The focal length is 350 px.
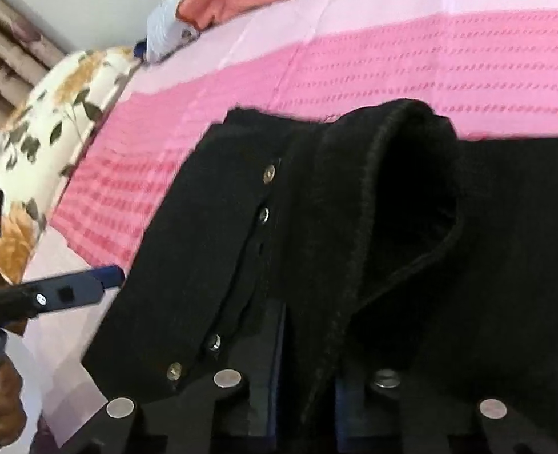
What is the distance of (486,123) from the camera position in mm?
170

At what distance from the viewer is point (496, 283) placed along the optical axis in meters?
0.124

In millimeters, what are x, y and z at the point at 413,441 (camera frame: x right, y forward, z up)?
(23, 51, -38)

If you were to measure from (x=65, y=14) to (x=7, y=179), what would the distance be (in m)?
0.578

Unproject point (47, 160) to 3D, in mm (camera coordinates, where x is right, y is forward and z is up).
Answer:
(-505, 640, 140)

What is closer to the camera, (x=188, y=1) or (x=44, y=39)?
(x=188, y=1)

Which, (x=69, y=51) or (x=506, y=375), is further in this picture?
(x=69, y=51)

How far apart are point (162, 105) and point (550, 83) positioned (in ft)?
1.606

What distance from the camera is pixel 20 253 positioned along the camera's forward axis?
0.633 metres

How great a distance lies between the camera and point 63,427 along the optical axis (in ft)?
0.914

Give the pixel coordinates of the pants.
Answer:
(366,266)

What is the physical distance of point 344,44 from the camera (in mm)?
290

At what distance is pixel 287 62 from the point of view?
1.090 ft

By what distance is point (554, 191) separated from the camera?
0.405 feet

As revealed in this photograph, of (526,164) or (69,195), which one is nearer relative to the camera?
(526,164)

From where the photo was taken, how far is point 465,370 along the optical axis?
0.377ft

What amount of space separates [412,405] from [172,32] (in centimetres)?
70.2

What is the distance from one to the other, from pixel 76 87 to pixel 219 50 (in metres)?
0.454
